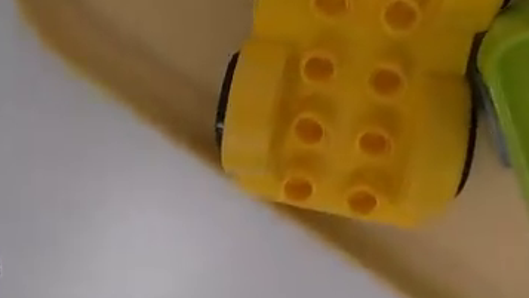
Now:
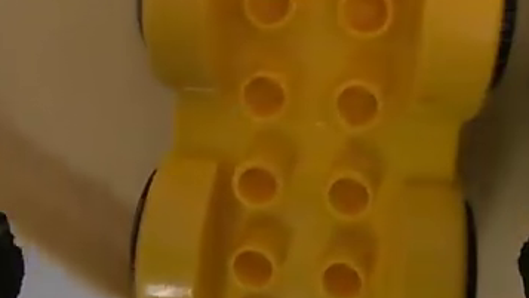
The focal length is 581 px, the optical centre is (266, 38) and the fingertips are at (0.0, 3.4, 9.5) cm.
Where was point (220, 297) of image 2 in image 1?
[282, 151]
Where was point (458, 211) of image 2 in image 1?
[465, 99]
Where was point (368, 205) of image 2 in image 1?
[399, 90]
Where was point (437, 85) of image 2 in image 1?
[461, 5]
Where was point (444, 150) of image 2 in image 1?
[460, 54]
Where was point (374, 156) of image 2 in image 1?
[408, 54]
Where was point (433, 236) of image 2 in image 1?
[445, 115]
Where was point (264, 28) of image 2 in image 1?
out of view
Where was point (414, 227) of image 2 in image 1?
[432, 107]
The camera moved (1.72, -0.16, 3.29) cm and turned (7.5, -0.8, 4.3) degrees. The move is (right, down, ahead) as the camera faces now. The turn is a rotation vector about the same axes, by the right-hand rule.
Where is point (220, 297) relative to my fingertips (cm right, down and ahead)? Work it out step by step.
Match in image 1: (282, 151)
Lens distortion: small
Without the rotation = (282, 151) rotated by (-7.5, 0.8, -4.3) degrees = (302, 231)
Disparity in x = 302 - 220 = 82 px
Pixels from centre = 302 - 266 = 36 px
Depth = (focal length × move right - pixels from centre × move ahead) / disparity = (581 × 1.72 - 36 × 3.29) / 82 = (999.32 - 118.44) / 82 = 880.88 / 82 = 10.7 cm
Right of the camera = (x - centre x) × depth / focal length = (220 - 266) × 10.7 / 581 = -0.8 cm
Down from the camera = (y - centre y) × depth / focal length = (297 - 38) × 10.7 / 581 = 4.8 cm
Offset = (right, down, depth) - fingertips = (-0.8, 4.8, 10.7) - (0.0, 3.4, 9.5) = (-0.8, 1.4, 1.2) cm
Between the fingers? maybe
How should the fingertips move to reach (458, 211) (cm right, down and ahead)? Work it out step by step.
Match in image 1: (465, 99)
Lens distortion: small
Without the rotation = (465, 99) rotated by (-7.5, 0.8, -4.3) degrees = (485, 162)
Disparity in y = 162 - 211 = -49 px
Pixels from centre = 162 - 38 = 124 px
Depth = (focal length × move down - pixels from centre × move ahead) / disparity = (581 × (-0.16) - 124 × 3.29) / (-49) = (-92.96 - 407.96) / (-49) = -500.92 / (-49) = 10.2 cm
Right of the camera = (x - centre x) × depth / focal length = (458 - 266) × 10.2 / 581 = 3.4 cm
Down from the camera = (y - centre y) × depth / focal length = (211 - 38) × 10.2 / 581 = 3.0 cm
Offset = (right, down, depth) - fingertips = (3.4, 3.0, 10.2) - (0.0, 3.4, 9.5) = (3.4, -0.4, 0.7) cm
Between the fingers? maybe
